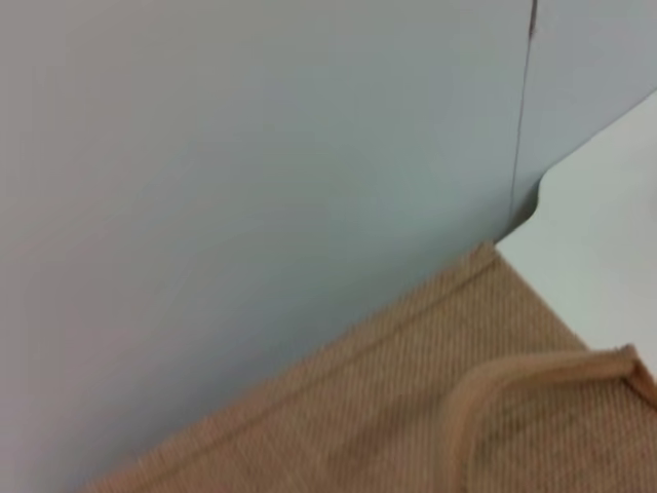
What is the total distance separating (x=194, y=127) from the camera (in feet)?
0.85

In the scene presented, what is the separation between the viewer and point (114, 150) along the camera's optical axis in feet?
0.80

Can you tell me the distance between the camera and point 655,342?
34.8 cm

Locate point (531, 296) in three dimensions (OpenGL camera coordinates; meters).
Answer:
(0.106, -0.024, -0.317)

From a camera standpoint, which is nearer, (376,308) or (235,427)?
(235,427)

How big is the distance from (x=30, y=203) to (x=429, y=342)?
0.19 metres

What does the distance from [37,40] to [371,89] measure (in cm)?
16.0

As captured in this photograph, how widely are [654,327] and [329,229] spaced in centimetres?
19.2

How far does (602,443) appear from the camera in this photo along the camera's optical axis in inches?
10.85

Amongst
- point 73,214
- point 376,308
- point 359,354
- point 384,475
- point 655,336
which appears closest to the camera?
point 73,214

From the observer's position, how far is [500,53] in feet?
1.21

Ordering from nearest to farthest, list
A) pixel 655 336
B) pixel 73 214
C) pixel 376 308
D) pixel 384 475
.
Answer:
1. pixel 73 214
2. pixel 384 475
3. pixel 655 336
4. pixel 376 308

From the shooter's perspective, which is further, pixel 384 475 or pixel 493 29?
pixel 493 29

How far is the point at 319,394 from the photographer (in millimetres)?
295

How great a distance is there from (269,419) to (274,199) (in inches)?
4.10

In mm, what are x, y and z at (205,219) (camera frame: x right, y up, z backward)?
(-53, 14, -284)

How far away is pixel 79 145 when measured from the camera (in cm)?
23.3

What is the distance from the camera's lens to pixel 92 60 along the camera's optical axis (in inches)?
8.81

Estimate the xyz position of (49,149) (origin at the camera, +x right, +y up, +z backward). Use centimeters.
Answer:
(-9.8, 3.6, -22.7)

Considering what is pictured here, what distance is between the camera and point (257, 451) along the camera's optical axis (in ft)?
0.92

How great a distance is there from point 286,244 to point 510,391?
0.427 ft

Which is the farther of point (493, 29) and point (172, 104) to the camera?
point (493, 29)

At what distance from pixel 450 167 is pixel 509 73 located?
66 mm
